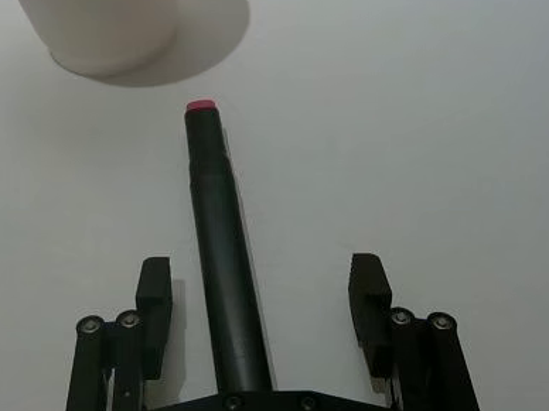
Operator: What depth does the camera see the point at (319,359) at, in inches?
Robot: 7
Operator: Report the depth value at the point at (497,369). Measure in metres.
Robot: 0.18
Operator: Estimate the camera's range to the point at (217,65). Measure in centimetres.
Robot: 24
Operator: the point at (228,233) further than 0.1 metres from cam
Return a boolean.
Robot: True
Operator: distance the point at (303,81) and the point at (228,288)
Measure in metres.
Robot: 0.10
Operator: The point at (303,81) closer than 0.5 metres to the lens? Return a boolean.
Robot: True
